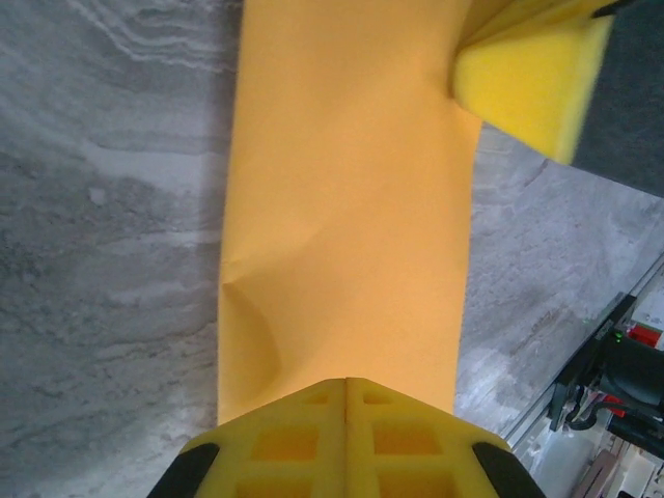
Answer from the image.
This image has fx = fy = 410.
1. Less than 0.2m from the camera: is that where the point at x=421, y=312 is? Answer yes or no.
Yes.
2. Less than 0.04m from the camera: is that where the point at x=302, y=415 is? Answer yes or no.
No.
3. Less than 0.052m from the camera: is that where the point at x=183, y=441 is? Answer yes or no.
No.
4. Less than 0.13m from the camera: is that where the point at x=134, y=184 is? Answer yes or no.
Yes.
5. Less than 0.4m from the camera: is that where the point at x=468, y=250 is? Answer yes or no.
Yes.
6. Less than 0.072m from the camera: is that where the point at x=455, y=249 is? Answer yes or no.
No.
